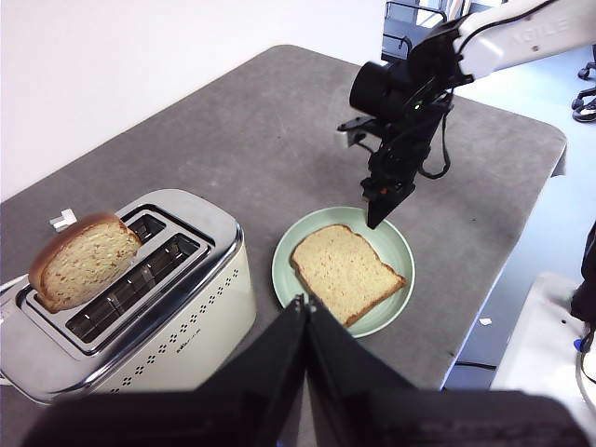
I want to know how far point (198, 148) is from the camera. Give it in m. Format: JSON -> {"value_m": 0.890}
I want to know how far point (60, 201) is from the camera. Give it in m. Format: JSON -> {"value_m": 0.784}
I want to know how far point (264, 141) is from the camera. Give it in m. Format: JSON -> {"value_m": 0.903}
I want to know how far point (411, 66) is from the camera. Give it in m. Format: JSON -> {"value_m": 0.486}
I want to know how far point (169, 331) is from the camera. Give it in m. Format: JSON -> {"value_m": 0.407}
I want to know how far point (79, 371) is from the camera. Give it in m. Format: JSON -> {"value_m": 0.358}
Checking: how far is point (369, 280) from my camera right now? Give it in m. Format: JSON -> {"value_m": 0.612}
